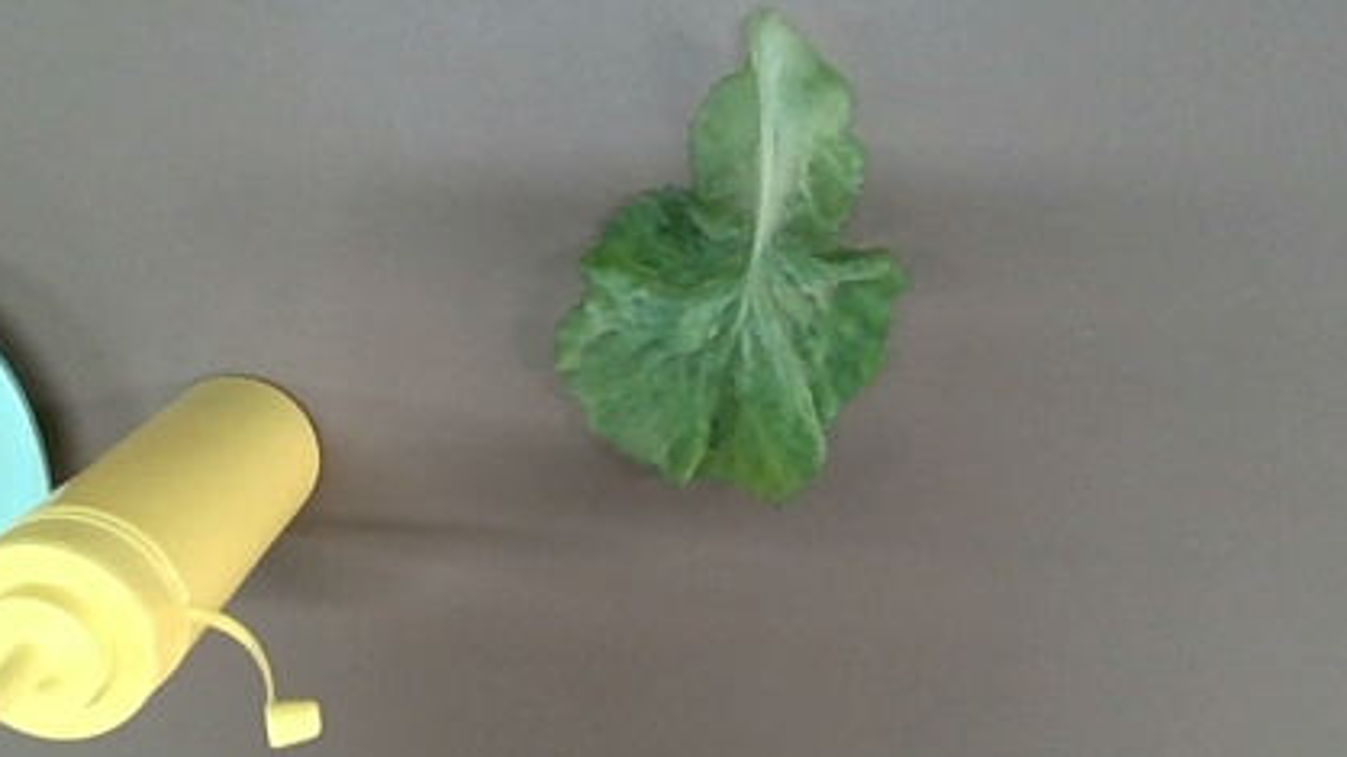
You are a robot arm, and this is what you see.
Query: If each object's y is its pixel distance from the top edge of the image, which is nearer zero, the yellow squeeze bottle at <82, 607> or the green lettuce leaf?
Result: The green lettuce leaf
Query: As a shutter curtain closes across the frame starting from the left, which is hidden last, the green lettuce leaf or the yellow squeeze bottle at <82, 607>?
Result: The green lettuce leaf
Query: If this photo were mirrored left-to-right, would the yellow squeeze bottle at <82, 607> appear on the left or right of the green lettuce leaf?
Result: Right
